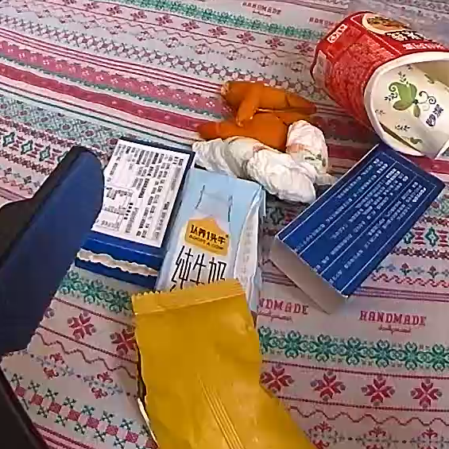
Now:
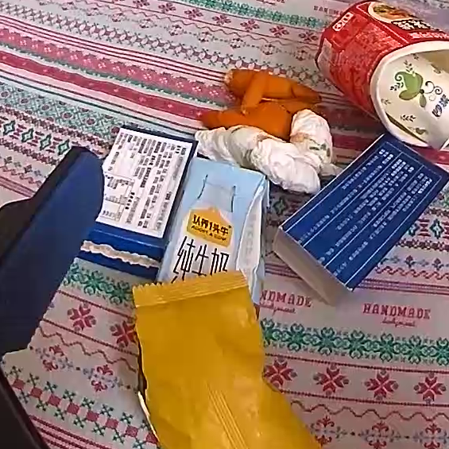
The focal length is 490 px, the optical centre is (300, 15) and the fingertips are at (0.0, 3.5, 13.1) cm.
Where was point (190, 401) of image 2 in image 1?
[189, 408]
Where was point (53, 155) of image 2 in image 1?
[52, 165]
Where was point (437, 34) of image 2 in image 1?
[430, 45]
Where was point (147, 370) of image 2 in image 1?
[146, 377]
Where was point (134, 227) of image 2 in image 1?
[133, 237]
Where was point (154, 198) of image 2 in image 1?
[152, 208]
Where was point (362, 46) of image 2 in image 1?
[356, 57]
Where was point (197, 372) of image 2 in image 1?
[196, 379]
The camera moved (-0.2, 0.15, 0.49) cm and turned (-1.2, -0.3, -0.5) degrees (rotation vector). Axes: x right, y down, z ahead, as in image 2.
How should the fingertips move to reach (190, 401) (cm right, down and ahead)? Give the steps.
Same point in image 1: (189, 408)
Lens distortion: too large to triangulate
Estimated depth ~ 16.7 cm
Right of the camera ~ -5.0 cm
Down from the camera ~ 17.5 cm
Offset = (right, down, depth) - fingertips = (-5.0, 17.5, 16.7) - (0.0, 3.5, 13.1) = (-5.0, 14.0, 3.6) cm
Would the fingertips close on that exact spot? no
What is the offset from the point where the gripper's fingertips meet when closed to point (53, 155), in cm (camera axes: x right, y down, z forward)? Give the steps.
Same point in image 1: (52, 165)
Lens distortion: too large to triangulate
Estimated depth ~ 30.8 cm
Right of the camera ~ -17.6 cm
Down from the camera ~ 10.0 cm
Offset = (right, down, depth) - fingertips = (-17.6, 10.0, 30.8) - (0.0, 3.5, 13.1) = (-17.6, 6.5, 17.7) cm
Would the fingertips close on that exact spot? no
